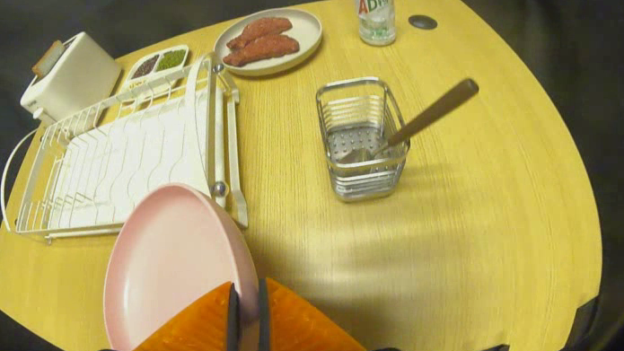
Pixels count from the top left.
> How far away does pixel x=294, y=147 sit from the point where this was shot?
The camera is 37 centimeters from pixel x=294, y=147.
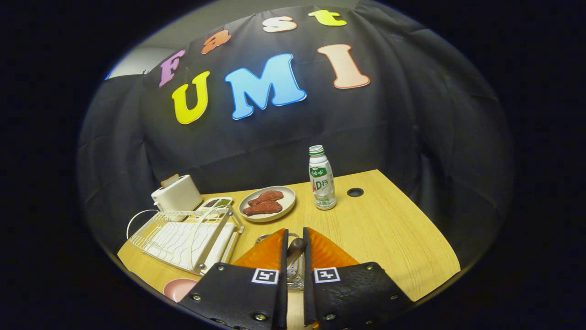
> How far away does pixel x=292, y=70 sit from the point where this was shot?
The camera is 50 centimeters from pixel x=292, y=70.
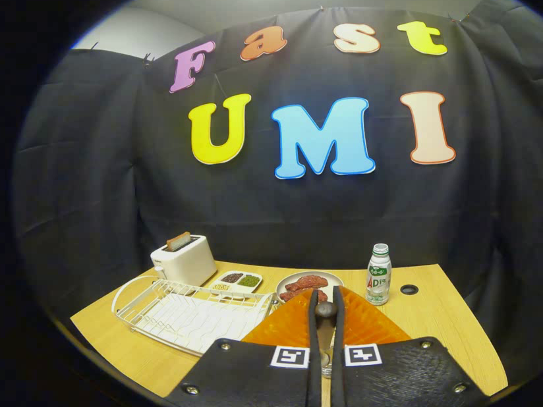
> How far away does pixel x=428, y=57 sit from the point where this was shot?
The camera is 46 centimeters from pixel x=428, y=57.
